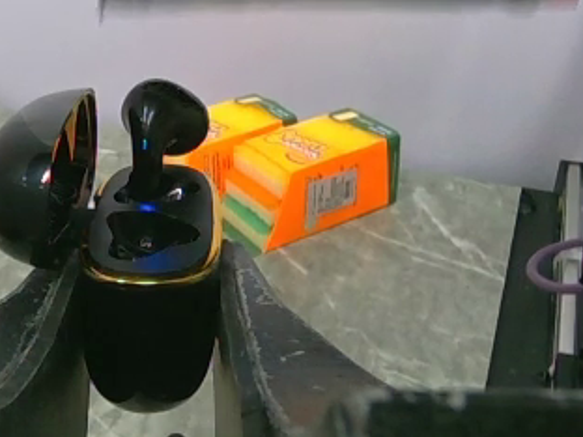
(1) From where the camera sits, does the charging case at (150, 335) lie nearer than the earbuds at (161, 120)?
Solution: yes
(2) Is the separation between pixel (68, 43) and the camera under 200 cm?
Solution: yes
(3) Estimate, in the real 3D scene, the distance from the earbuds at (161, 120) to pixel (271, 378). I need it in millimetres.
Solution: about 73 mm
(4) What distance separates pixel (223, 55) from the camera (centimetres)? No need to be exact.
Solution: about 77 cm
